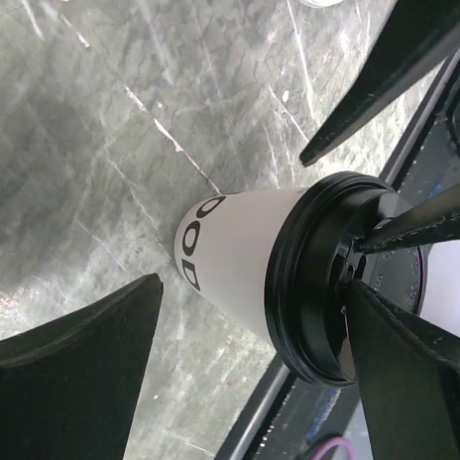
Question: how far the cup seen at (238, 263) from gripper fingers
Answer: It's 0.7 in.

